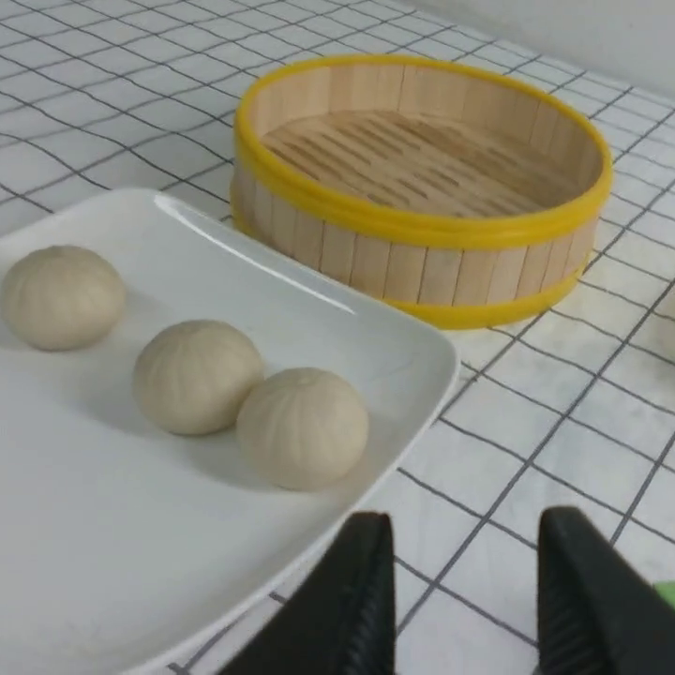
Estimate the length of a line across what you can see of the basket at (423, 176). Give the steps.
Real span ≈ 21.8 cm
Opposite edges: (244, 97), (588, 253)
Span in the image = √((588 − 244)² + (253 − 97)²) = 378 px
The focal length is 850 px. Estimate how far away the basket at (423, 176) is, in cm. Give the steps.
Depth = focal length × real span / span in the image = 850 × 21.8 / 378 = 49.0 cm
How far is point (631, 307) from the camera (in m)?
0.491
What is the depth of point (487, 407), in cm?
40.4
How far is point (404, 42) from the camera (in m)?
0.782
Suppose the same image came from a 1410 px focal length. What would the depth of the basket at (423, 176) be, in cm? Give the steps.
Depth = focal length × real span / span in the image = 1410 × 21.8 / 378 = 81.3 cm
